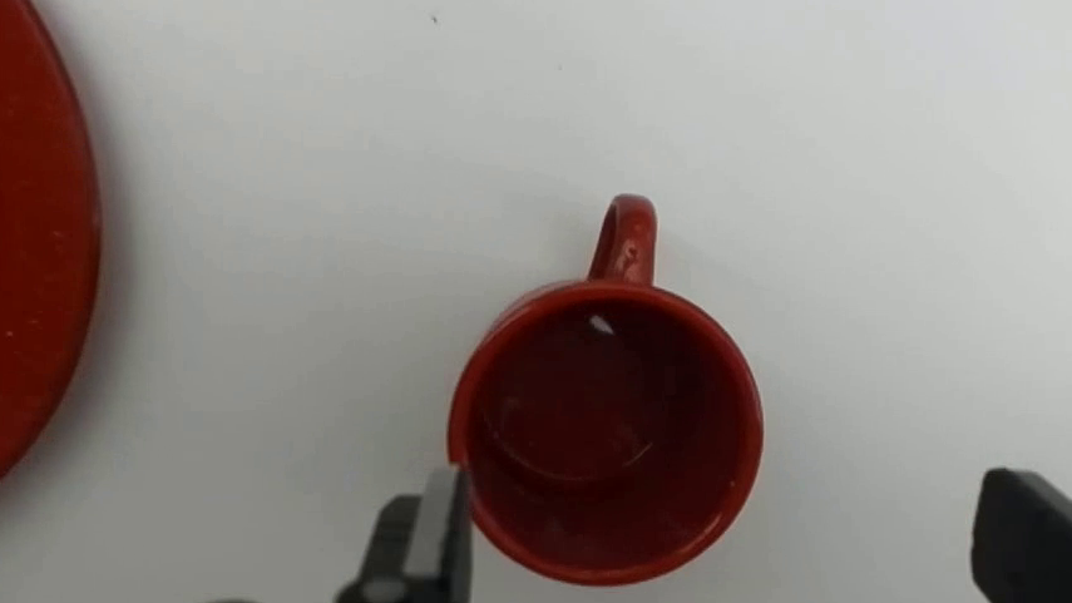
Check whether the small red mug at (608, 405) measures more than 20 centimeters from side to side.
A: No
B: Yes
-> A: No
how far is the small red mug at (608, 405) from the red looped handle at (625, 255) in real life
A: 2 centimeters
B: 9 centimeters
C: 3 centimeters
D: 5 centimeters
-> B: 9 centimeters
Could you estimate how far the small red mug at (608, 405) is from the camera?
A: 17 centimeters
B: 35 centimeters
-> B: 35 centimeters
